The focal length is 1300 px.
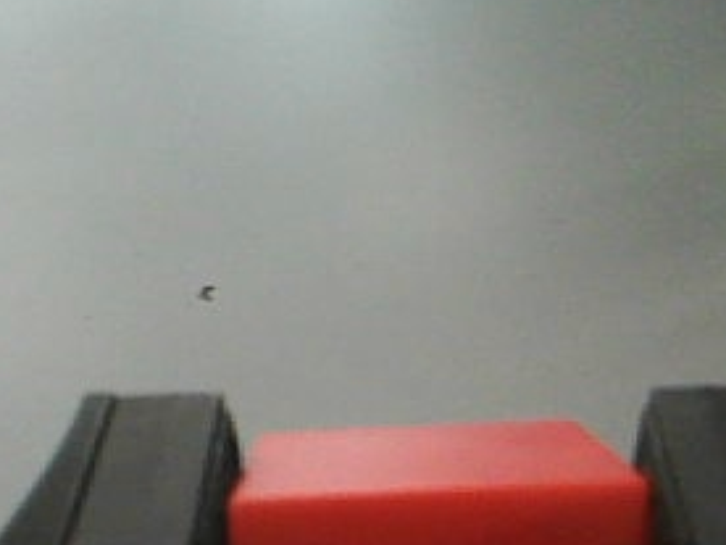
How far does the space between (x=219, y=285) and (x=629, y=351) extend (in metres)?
0.457

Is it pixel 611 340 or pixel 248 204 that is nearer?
pixel 611 340

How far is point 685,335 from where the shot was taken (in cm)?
140.1

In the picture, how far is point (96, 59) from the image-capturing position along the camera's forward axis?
1.734 metres

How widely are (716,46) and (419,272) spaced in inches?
22.57

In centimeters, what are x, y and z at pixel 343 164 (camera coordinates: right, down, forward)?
(-2.4, -13.2, 159.1)

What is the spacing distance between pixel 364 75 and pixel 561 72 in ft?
0.863

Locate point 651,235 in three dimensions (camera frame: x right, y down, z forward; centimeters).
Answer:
(33.6, -4.2, 149.9)

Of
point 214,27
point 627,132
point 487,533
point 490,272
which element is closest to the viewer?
point 487,533

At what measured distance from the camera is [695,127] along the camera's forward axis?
1616 mm

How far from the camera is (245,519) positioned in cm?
10.7

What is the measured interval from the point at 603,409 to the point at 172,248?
519 mm

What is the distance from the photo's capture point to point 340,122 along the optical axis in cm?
164.2

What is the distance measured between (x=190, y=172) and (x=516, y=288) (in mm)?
428

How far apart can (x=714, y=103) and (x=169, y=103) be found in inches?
27.70

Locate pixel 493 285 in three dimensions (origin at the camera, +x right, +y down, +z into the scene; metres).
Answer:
(0.147, 0.015, 1.457)

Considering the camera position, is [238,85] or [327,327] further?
[238,85]

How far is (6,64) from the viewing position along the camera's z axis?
172.9 cm

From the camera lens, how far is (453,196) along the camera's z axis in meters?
1.550

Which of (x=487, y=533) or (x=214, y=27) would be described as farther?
(x=214, y=27)

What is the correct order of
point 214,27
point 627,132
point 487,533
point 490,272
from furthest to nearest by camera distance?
point 214,27
point 627,132
point 490,272
point 487,533

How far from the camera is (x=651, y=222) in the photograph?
1511 mm

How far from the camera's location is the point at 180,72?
1.714 m
